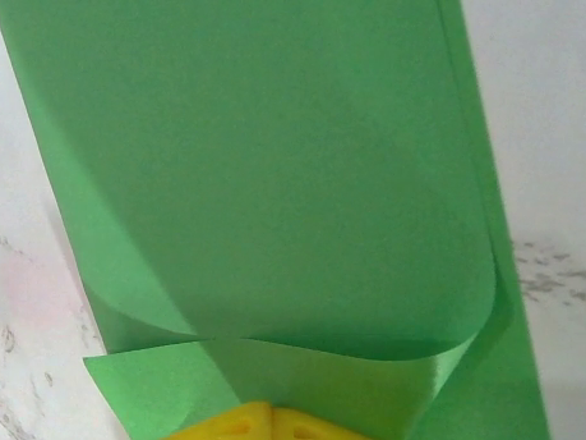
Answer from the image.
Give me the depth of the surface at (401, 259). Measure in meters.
Approx. 0.069 m.

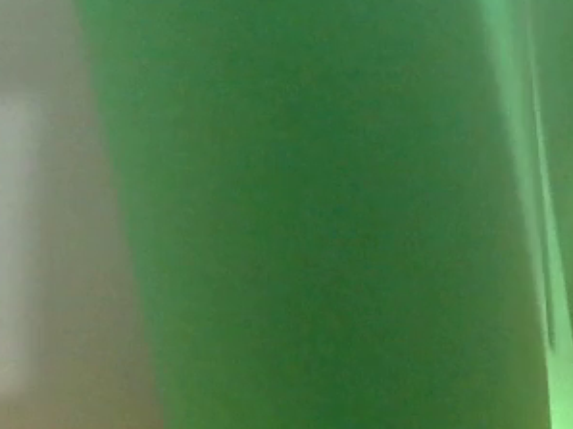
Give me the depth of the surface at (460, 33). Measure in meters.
Approx. 0.067 m.

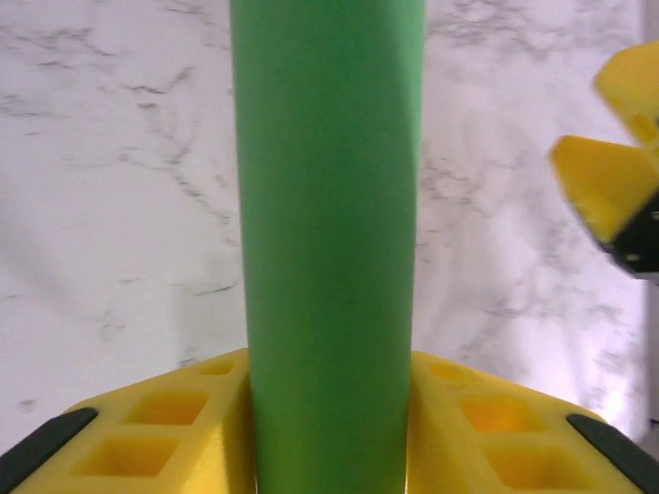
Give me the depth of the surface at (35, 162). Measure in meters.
Approx. 0.149 m.

